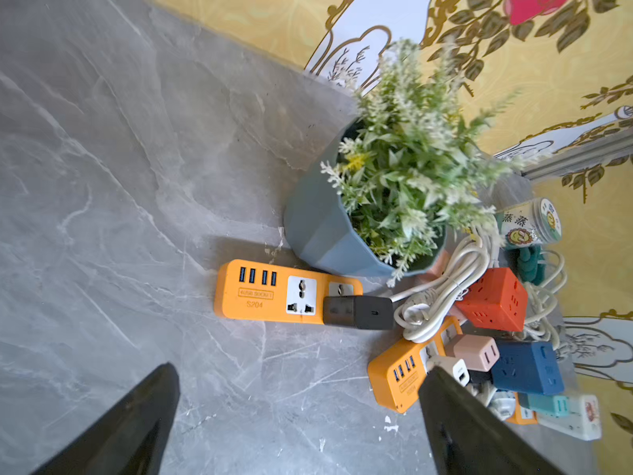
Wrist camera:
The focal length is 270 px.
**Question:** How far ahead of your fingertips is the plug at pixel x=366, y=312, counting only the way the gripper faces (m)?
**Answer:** 0.119 m.

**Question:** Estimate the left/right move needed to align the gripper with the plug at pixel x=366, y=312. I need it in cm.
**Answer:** 6.3 cm to the right.

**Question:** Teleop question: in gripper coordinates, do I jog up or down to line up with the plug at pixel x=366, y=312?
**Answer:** Down.

